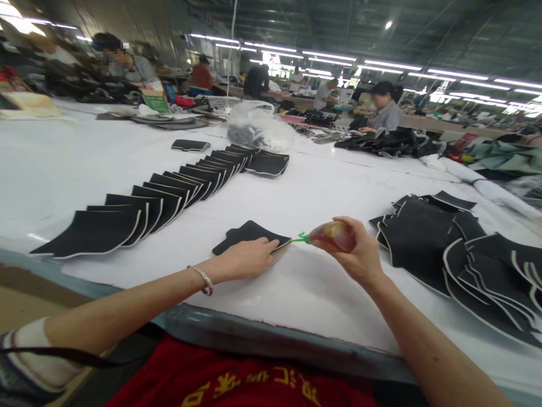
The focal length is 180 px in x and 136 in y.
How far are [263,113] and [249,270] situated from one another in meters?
0.833

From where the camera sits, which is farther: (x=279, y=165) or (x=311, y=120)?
(x=311, y=120)

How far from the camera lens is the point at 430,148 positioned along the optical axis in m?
1.098

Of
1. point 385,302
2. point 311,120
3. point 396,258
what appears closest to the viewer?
point 385,302

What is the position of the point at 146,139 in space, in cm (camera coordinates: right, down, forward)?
(-54.4, -37.4, 84.5)

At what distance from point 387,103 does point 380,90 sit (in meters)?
0.157

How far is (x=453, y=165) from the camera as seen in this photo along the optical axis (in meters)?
0.920

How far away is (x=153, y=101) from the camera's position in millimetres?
1259

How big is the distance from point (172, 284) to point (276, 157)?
2.063ft

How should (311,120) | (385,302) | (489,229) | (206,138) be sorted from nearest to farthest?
(385,302), (489,229), (206,138), (311,120)

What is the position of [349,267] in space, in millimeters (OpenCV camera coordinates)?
(116, 126, 246)

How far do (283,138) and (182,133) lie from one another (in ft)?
1.742

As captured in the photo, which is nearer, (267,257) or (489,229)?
(267,257)

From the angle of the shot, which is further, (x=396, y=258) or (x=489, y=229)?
(x=489, y=229)

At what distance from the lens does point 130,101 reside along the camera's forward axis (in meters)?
1.425

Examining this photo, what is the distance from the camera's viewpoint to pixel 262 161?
70.2 cm

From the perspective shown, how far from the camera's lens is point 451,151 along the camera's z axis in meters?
1.175

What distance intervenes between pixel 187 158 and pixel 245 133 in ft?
1.211

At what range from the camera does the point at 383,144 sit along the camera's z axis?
1.036m

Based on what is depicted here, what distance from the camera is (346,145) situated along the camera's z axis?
1.035m

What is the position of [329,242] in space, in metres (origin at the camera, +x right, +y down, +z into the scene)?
(0.089, 0.078, 0.256)

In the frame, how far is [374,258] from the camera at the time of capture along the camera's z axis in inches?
9.71

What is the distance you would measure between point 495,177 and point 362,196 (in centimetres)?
118.3
